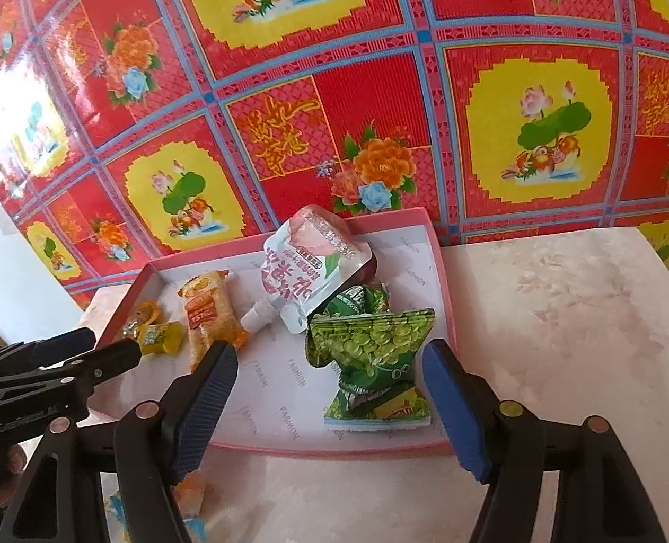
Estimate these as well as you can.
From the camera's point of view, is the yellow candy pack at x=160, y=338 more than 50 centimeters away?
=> No.
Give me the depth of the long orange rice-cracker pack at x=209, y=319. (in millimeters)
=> Maybe 224 millimeters.
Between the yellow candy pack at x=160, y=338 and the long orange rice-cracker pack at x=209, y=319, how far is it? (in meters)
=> Around 0.052 meters, point to point.
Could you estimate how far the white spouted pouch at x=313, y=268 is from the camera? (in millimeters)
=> 214 millimeters.
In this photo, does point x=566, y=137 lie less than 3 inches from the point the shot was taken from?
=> No.
